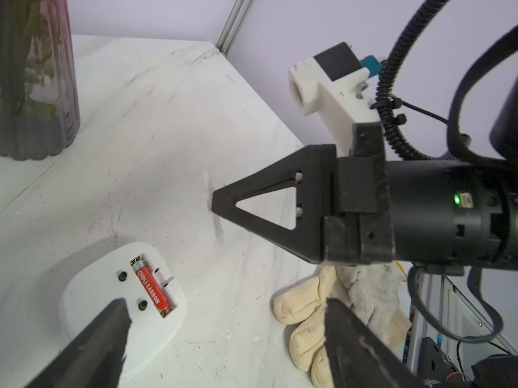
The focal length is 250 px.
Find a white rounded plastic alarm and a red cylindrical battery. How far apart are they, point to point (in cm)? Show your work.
White rounded plastic alarm: at (92, 295), depth ≈ 20.7 cm
Red cylindrical battery: at (153, 286), depth ≈ 23.7 cm
Gap across the image ≈ 4.2 cm
Depth gap = 23.7 − 20.7 = 3.0 cm
Total distance = √(gap across the image² + depth gap²) = √(4.2² + 3.0²) = 5.2 cm
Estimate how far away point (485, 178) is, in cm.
13.2
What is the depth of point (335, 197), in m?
0.133
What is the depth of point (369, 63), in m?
0.191
